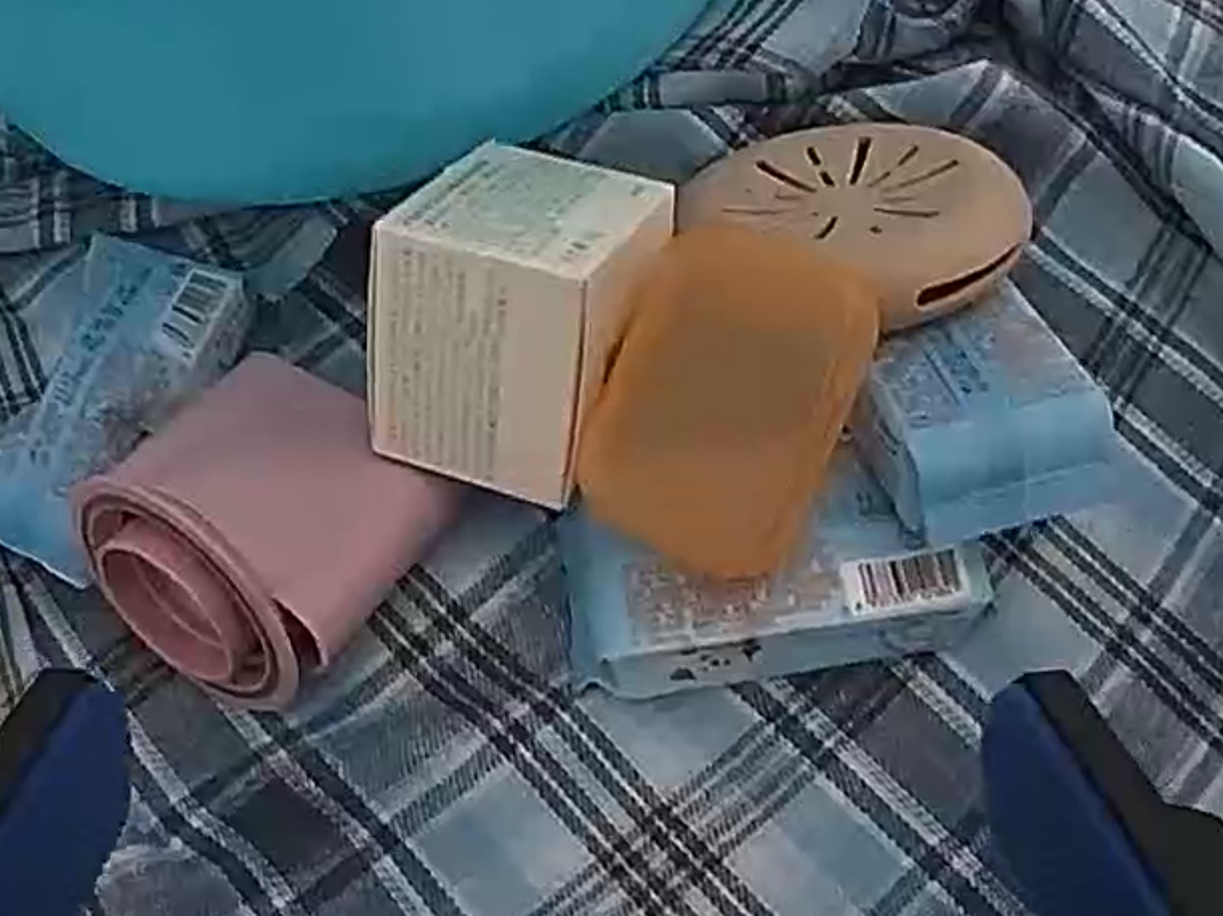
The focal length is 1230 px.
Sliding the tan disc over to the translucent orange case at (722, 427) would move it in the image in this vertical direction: down.
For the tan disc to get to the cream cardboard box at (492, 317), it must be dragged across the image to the left.
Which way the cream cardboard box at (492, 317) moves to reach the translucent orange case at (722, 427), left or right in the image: right.
